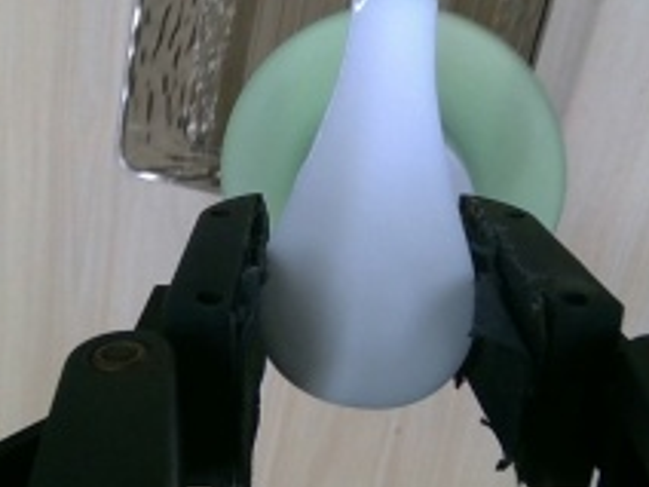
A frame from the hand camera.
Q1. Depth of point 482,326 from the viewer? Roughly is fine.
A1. Depth: 0.09 metres.

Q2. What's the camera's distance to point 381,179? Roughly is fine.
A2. Close to 0.09 metres.

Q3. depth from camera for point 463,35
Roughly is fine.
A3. Roughly 0.14 metres.

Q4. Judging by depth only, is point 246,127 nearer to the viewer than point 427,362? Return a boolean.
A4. False

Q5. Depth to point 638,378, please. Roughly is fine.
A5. Somewhere near 0.07 metres.

